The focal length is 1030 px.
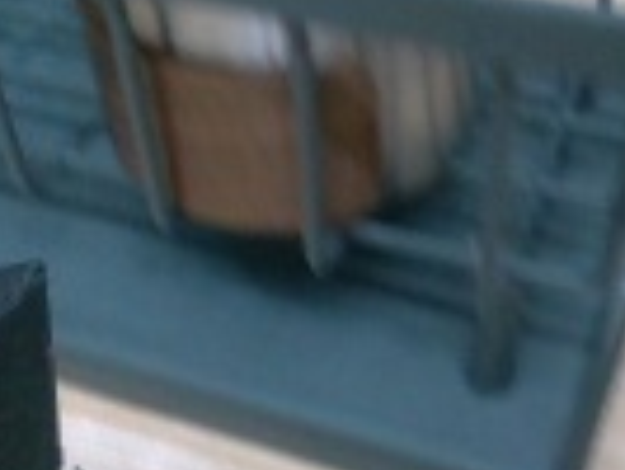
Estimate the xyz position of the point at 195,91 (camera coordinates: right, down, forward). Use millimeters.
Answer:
(-17, -21, 150)

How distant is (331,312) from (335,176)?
4.0 centimetres

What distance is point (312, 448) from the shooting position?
18.6 cm

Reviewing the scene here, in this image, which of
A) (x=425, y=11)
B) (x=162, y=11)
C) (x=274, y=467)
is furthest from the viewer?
(x=274, y=467)

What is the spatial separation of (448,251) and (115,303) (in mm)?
71

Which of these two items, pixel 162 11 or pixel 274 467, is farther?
pixel 274 467

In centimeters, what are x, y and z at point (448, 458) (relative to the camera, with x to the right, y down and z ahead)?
(2.4, 3.9, 17.4)

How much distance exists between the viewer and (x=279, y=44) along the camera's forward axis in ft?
0.463

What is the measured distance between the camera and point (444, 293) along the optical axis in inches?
7.41

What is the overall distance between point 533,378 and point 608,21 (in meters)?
0.085

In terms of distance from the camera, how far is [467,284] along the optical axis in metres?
0.188

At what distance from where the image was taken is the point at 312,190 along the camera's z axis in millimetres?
151

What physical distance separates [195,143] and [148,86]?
0.011m

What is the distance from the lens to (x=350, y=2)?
11.9 centimetres

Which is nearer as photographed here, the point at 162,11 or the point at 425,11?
the point at 425,11

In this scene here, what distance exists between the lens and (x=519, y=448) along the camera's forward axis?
0.172 meters

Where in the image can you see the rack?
(72, 289)

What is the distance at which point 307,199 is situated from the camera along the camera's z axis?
0.500 feet
